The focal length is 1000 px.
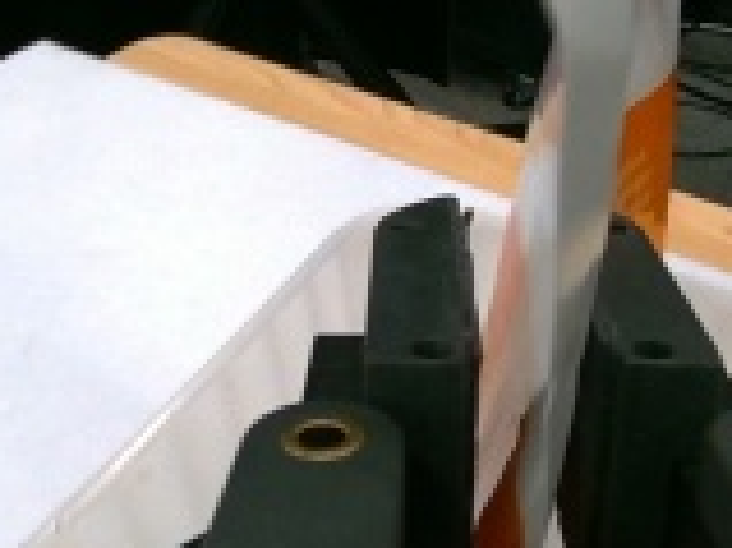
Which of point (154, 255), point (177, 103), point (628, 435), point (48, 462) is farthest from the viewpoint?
point (177, 103)

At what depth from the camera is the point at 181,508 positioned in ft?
0.63

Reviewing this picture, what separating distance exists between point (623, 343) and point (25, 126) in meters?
0.41

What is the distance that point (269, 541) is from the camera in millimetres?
63

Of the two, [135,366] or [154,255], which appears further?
[154,255]

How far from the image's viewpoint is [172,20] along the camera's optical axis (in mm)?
1328

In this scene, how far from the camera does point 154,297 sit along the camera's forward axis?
0.35 m

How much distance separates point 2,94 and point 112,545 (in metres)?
0.34

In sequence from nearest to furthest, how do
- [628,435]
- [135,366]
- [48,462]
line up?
[628,435], [48,462], [135,366]

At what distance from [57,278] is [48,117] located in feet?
0.39

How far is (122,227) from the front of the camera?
38.4cm

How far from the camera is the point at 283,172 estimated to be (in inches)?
15.93

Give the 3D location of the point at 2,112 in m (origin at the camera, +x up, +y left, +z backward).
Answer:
(0.073, 0.163, -0.457)

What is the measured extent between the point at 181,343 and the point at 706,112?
4.904 ft

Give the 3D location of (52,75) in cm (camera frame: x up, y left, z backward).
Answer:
(9.5, 14.8, -48.1)

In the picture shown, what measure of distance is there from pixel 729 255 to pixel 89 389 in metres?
0.24

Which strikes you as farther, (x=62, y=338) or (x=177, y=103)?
(x=177, y=103)

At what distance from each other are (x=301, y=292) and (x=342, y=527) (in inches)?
5.76

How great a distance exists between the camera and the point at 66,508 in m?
0.17

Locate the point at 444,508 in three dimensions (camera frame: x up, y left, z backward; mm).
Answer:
(-19, -6, -81)

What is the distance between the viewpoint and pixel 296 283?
8.26 inches

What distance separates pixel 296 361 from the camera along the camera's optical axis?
0.696ft
